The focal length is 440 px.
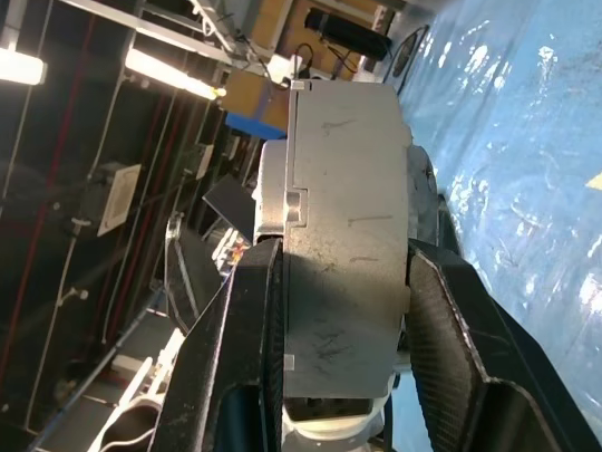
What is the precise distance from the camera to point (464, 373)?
2.61 inches

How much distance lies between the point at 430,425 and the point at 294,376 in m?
0.030

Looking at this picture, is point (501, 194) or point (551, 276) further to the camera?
point (501, 194)

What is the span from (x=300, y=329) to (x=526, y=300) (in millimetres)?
239

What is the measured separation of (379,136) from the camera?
0.100 m

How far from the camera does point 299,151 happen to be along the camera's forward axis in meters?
0.097

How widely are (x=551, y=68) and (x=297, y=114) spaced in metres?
0.331

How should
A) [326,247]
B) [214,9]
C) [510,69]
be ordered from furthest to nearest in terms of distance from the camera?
[214,9] > [510,69] > [326,247]

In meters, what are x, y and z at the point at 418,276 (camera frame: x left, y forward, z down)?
(-0.022, 0.084, 0.009)

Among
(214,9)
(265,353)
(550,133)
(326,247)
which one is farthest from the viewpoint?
(214,9)

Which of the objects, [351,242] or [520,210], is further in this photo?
[520,210]

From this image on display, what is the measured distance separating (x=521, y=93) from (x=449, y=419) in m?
0.381

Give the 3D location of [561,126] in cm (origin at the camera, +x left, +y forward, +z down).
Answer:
(-18.3, 31.1, -7.0)

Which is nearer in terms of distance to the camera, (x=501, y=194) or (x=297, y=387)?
(x=297, y=387)

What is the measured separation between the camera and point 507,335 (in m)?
0.068

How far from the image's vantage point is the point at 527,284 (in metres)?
0.287

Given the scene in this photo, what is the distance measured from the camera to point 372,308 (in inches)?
3.54

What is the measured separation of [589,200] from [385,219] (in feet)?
0.745

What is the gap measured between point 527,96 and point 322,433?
1.028 ft

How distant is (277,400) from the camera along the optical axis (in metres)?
0.069

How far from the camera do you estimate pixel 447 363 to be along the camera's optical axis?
0.236 ft

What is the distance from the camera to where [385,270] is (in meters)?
0.089

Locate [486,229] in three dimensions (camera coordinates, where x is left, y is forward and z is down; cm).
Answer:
(-14.9, 35.9, 0.3)
